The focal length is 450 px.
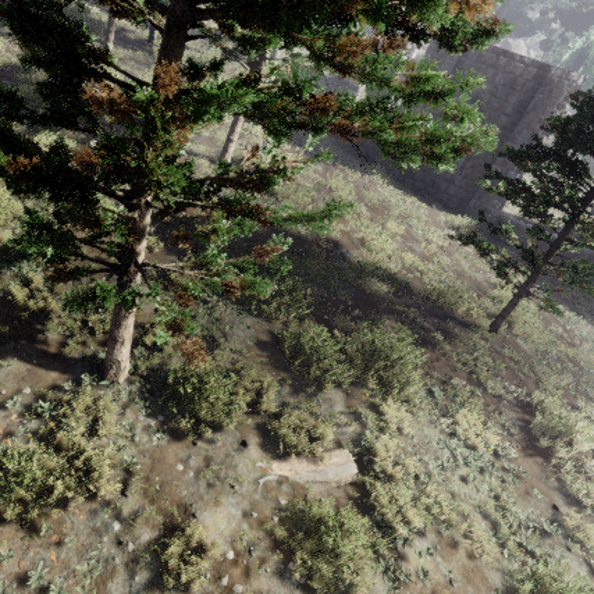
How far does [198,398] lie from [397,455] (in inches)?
147

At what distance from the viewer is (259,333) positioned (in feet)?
31.2

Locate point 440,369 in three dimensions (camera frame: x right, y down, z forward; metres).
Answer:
(3.41, 1.75, 11.39)

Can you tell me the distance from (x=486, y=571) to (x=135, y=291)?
6.97 metres

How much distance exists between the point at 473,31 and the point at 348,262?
8759 millimetres

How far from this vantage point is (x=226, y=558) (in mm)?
5769

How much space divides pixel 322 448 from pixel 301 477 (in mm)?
825

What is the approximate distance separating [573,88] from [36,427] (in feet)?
70.0

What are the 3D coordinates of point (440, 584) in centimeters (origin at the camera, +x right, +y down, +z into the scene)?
(206, 424, 697)

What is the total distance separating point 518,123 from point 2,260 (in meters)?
19.7

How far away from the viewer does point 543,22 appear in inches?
1913

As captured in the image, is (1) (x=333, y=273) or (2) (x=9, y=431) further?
(1) (x=333, y=273)

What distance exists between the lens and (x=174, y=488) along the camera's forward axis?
245 inches

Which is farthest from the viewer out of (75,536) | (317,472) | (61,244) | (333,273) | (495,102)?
(495,102)

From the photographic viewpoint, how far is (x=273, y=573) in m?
5.88

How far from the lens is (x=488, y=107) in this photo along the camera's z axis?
64.7ft

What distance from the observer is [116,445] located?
629cm

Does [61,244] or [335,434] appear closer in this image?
[61,244]

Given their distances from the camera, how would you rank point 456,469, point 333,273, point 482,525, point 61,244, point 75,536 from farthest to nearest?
point 333,273 → point 456,469 → point 482,525 → point 75,536 → point 61,244

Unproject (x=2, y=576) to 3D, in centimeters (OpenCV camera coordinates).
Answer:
(-334, 316, 475)

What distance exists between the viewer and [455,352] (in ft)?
38.6

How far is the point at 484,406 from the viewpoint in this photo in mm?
10943
